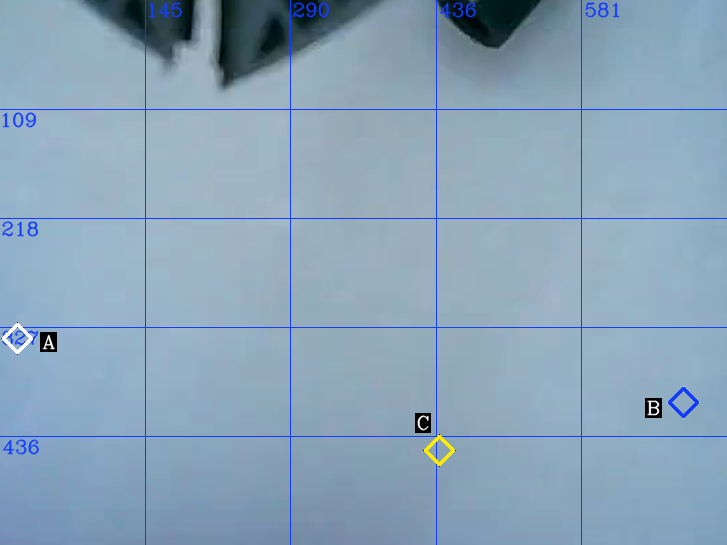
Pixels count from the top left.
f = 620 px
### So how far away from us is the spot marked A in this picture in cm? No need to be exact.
around 30 cm

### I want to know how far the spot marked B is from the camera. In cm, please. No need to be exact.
around 29 cm

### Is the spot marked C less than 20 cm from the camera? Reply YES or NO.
NO

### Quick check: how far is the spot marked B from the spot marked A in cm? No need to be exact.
around 32 cm

